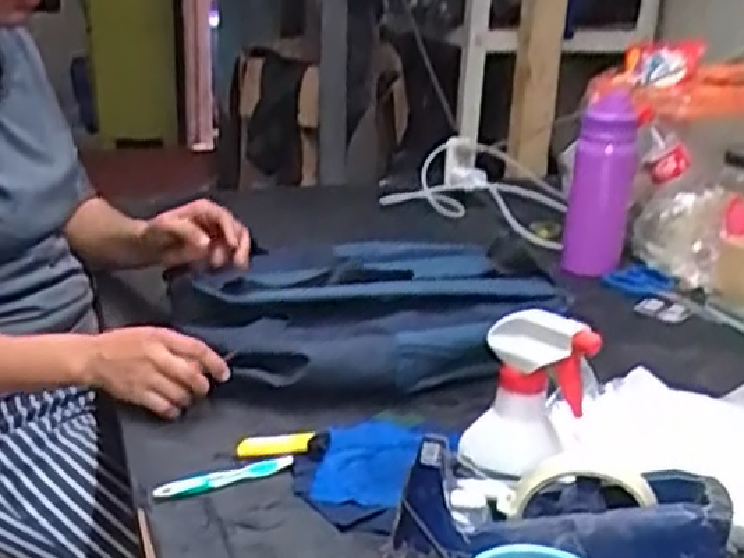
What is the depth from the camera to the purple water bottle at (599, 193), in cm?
125.3
